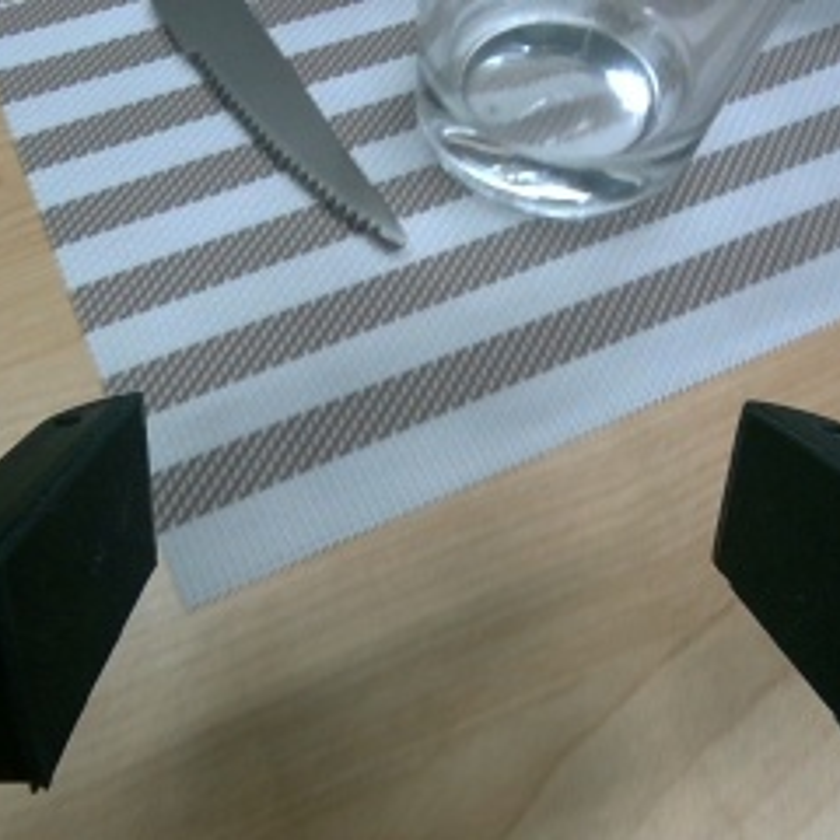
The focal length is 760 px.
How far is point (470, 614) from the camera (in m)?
0.13
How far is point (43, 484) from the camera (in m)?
0.07
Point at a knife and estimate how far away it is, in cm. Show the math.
Pixel: (281, 106)
Edge pixels: (255, 141), (309, 97)
Apparent size = √((309 - 255)² + (141 - 97)²) = 70 px
Real size ≈ 1.7 cm
Distance from the camera = focal length × real size / apparent size = 760 × 1.7 / 70 = 18.5 cm
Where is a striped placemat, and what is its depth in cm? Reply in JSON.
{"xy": [362, 351], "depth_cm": 15.0}
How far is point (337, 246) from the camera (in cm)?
16.1
